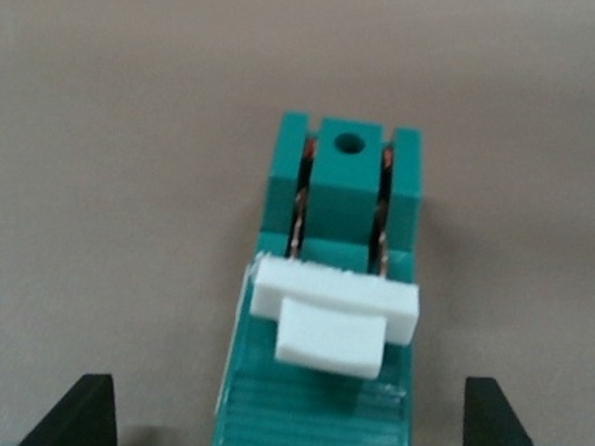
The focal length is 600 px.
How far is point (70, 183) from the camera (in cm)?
21.1
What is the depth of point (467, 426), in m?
0.15
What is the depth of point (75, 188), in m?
0.21
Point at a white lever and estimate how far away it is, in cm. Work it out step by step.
Pixel: (335, 316)
Opposite edges: (251, 303), (412, 335)
Span in pixels = √((412 - 251)² + (335 - 303)²) = 164 px
True span ≈ 3.7 cm
Depth = focal length × true span / span in pixels = 600 × 3.7 / 164 = 13.5 cm
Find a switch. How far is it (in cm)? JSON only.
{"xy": [323, 428], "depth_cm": 12.9}
